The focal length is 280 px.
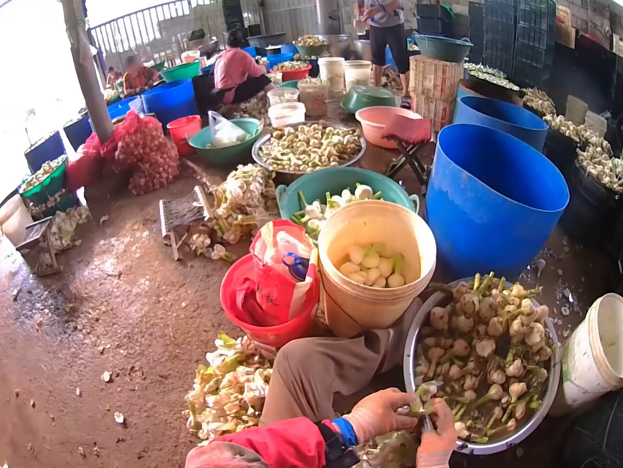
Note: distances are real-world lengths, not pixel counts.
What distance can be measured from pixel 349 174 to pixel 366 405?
105.6 cm

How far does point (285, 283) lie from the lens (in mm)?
616

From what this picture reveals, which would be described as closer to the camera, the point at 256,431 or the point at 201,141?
the point at 256,431

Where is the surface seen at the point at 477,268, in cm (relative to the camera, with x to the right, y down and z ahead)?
(61.0, 13.5, 86.8)

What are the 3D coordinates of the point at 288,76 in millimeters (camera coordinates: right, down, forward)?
(-248, -1915, 2950)

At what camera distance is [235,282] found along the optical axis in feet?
2.52

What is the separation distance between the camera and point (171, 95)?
7.227ft

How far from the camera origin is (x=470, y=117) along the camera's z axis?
1121 mm

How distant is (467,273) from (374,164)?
3.676 feet

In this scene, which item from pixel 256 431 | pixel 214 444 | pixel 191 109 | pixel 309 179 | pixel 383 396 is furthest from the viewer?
pixel 191 109

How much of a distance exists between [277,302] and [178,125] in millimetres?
1904

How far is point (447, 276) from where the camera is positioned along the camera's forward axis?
1.00 metres

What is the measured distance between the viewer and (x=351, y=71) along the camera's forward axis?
2.50 meters

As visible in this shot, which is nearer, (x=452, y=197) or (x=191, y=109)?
(x=452, y=197)

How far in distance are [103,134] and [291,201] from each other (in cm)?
148.5

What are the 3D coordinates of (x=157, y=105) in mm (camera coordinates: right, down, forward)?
(-1506, -1250, 2182)

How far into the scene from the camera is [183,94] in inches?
89.95

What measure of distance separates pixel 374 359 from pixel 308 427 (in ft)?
1.01

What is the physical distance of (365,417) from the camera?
0.37 meters

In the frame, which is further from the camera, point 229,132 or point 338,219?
point 229,132

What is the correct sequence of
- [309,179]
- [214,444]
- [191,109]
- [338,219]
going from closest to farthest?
[214,444]
[338,219]
[309,179]
[191,109]

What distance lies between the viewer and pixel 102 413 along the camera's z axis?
616 mm

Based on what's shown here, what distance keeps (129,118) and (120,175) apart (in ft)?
1.43
